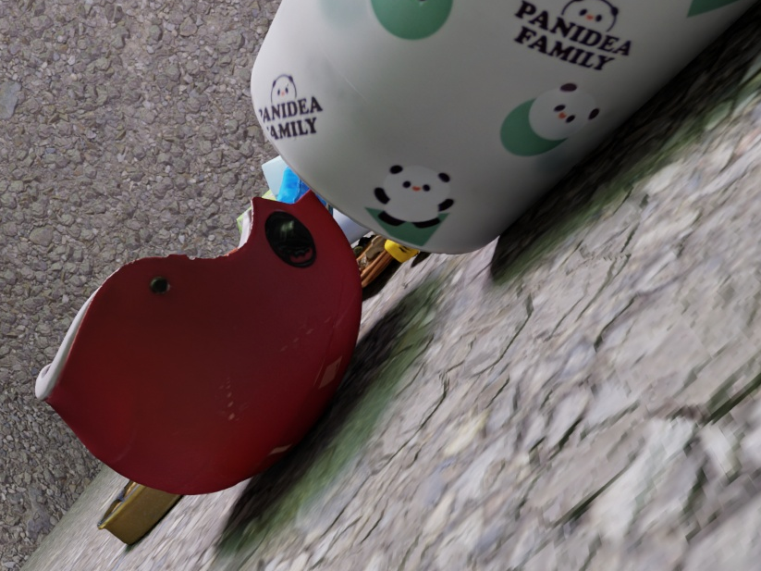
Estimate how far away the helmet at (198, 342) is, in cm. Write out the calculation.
Opposite edges: (98, 459), (336, 221)
Actual span ≈ 22.5 cm
Apparent span = √((336 − 98)² + (459 − 221)²) = 337 px
Focal length ≈ 850 px
Depth = focal length × actual span ÷ apparent span = 850 × 22.5 ÷ 337 = 56.8 cm
